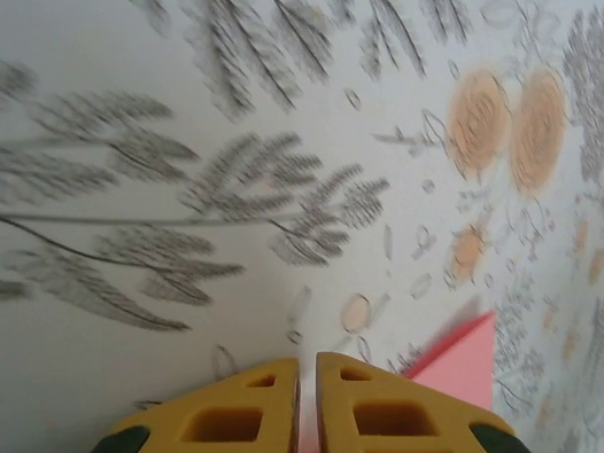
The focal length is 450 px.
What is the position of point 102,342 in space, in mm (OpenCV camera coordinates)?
(-30, 17, 68)

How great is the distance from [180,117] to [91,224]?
0.02 meters

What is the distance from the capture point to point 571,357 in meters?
0.23

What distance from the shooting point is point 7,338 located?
5.9cm

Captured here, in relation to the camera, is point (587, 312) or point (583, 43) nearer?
point (583, 43)

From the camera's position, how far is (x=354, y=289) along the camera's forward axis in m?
0.10

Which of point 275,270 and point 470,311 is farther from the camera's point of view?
point 470,311

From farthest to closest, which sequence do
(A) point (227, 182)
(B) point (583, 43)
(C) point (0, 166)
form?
1. (B) point (583, 43)
2. (A) point (227, 182)
3. (C) point (0, 166)

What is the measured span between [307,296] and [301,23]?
0.05 metres

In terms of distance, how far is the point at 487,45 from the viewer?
0.12 meters

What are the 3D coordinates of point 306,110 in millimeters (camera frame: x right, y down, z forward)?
(1, -22, 84)

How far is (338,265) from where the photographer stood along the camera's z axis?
0.10 meters

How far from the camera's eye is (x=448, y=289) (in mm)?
133

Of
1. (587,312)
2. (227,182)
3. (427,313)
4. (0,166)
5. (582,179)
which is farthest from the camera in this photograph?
(587,312)

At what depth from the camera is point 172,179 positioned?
0.07m

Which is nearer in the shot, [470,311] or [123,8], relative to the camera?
[123,8]

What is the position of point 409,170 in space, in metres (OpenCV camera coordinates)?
(0.026, -0.014, 0.109)

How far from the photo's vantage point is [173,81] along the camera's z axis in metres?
0.07

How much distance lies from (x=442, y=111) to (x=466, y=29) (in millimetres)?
22

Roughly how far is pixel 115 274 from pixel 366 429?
1.84 inches

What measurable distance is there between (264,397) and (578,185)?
0.575 ft

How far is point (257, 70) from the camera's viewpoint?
0.07 metres

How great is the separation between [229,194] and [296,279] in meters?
0.03
